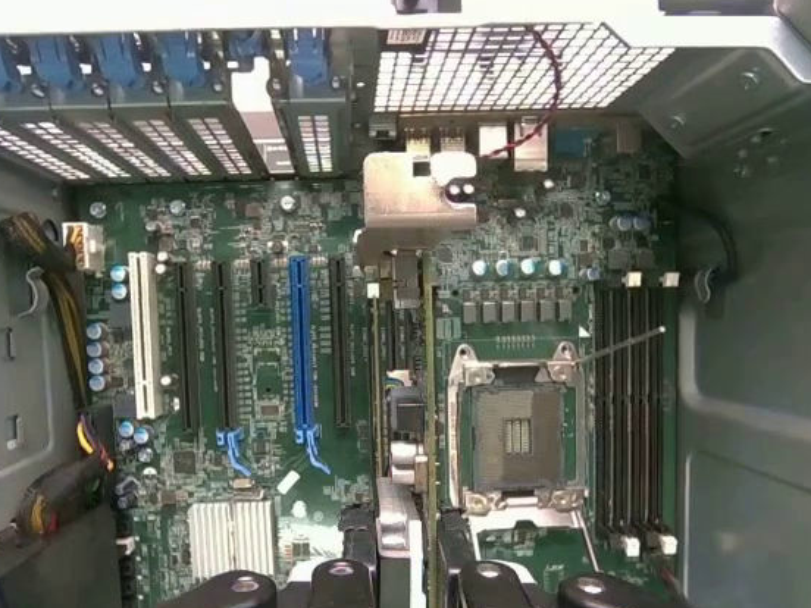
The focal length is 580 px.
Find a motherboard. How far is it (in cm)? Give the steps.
Pixel: (266, 375)
Opposite edges: (90, 384), (673, 355)
Span in pixels = sqrt((673 - 90)^2 + (384 - 355)^2) = 584 px
Actual span: about 31.6 cm
Distance = focal length * actual span / span in pixels = 580 * 31.6 / 584 = 31.4 cm
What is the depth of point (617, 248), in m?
0.315
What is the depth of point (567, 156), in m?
0.309
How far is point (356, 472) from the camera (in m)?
0.316
